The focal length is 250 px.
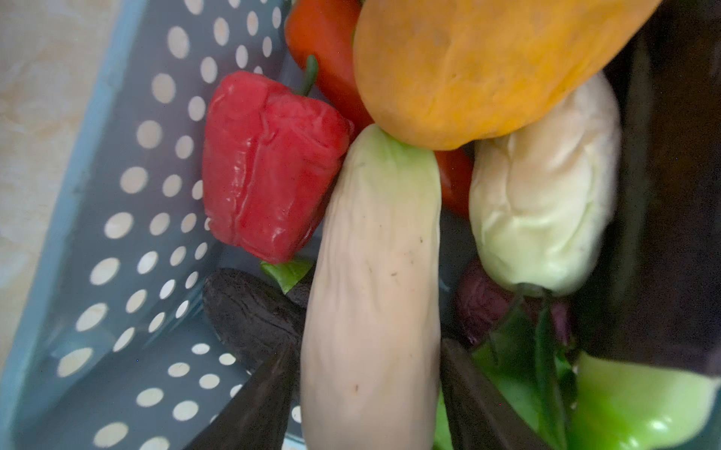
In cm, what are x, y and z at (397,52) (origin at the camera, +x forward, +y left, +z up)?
(7.0, -0.9, 4.2)

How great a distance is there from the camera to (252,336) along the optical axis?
0.393 ft

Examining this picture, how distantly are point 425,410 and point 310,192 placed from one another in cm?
7.6

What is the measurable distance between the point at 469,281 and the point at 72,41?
0.839 feet

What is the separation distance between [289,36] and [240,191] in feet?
0.235

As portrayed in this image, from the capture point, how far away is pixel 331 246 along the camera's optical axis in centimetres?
8.9

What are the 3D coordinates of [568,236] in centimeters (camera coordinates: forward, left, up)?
(8.5, -6.9, -0.7)

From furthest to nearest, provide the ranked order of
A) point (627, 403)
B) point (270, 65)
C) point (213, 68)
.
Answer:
point (270, 65) → point (213, 68) → point (627, 403)

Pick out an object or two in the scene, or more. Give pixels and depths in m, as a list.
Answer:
- red pepper [269,167]: 0.093 m
- long white eggplant [374,273]: 0.080 m
- orange fruit [487,66]: 0.064 m

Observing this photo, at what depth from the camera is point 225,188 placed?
0.319 ft

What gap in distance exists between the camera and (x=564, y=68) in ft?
0.216

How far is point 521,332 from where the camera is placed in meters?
0.087

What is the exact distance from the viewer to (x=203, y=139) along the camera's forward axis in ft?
0.335

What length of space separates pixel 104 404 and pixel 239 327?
4.7cm

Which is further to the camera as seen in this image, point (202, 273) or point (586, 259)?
point (202, 273)

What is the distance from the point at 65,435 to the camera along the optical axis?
79 mm

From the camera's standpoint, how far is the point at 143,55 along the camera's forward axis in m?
0.071

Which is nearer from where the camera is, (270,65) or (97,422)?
(97,422)
